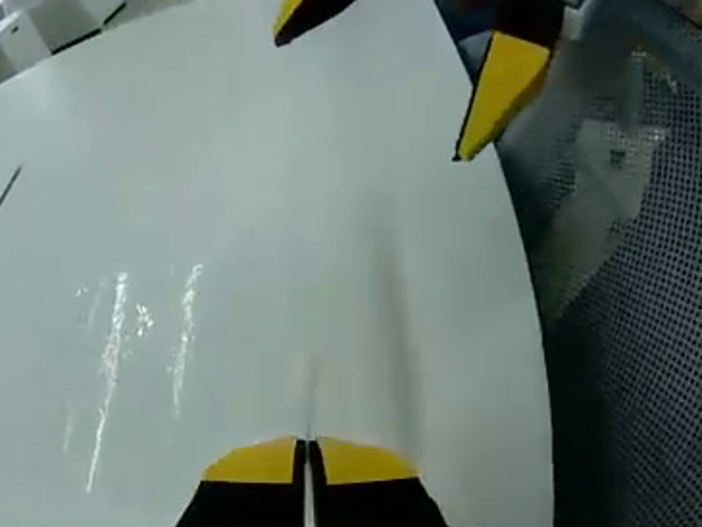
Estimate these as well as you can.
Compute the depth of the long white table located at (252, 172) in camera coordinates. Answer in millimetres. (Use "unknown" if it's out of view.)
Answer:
Approx. 328 mm
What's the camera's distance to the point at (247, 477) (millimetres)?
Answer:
Approx. 84 mm
